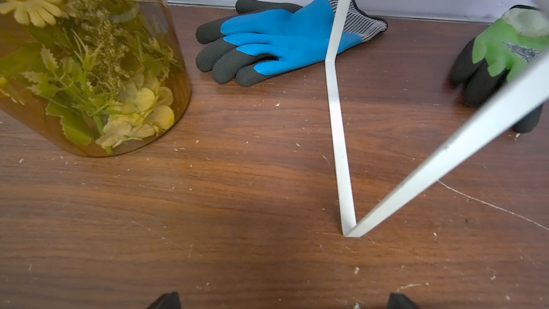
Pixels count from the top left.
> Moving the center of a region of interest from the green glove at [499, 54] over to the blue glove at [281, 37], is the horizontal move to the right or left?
left
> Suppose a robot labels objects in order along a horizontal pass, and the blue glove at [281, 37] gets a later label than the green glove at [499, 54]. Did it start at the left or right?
right
